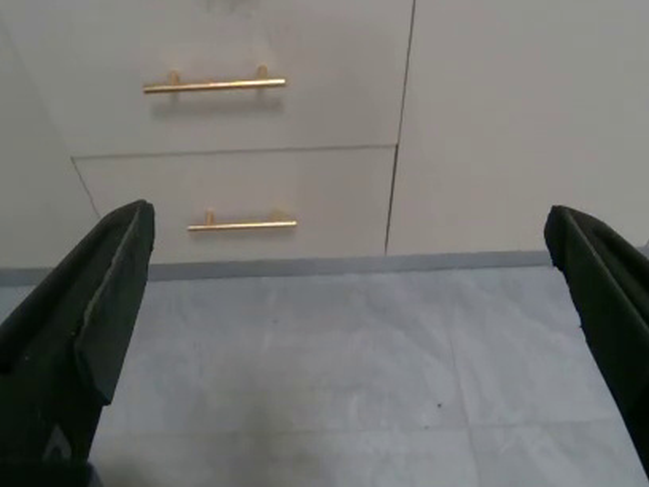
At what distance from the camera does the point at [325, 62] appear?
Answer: Around 58.4 centimeters.
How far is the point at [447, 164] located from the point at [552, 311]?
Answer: Around 32.1 centimeters.
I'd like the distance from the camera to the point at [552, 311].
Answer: Around 85.1 centimeters.
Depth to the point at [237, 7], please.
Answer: Around 52.4 centimeters.
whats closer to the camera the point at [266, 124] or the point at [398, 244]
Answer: The point at [266, 124].
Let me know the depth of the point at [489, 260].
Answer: Around 91.3 centimeters.
